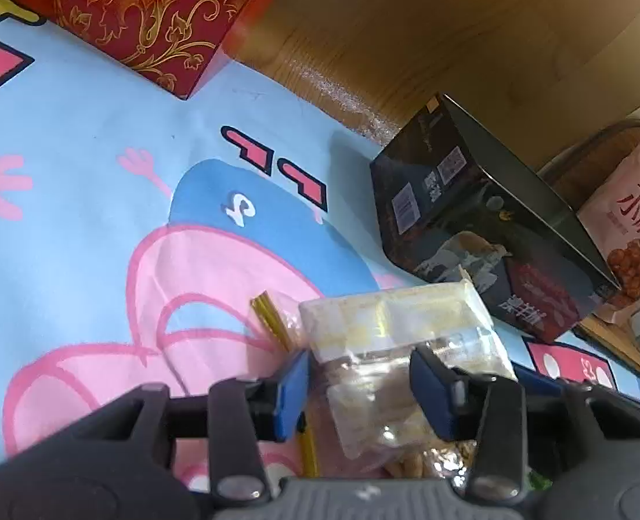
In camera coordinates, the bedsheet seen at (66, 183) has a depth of 6.3 in.
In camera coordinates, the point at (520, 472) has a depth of 2.3 in.
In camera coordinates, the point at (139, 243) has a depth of 6.6 in.
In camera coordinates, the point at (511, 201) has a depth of 9.3 in.
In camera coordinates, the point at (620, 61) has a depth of 12.3 in.
